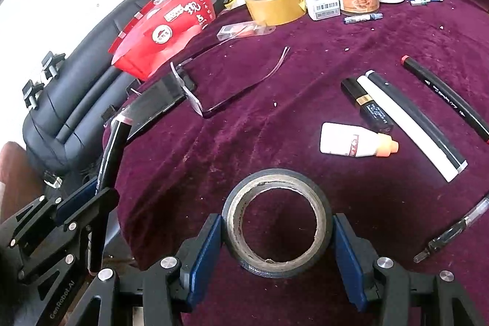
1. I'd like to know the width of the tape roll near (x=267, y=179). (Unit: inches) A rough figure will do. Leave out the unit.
2
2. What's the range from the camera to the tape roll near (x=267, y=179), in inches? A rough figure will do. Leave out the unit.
5
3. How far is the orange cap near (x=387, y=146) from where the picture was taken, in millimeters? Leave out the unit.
176
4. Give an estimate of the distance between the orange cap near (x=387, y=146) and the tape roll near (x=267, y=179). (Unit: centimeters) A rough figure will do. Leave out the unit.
12
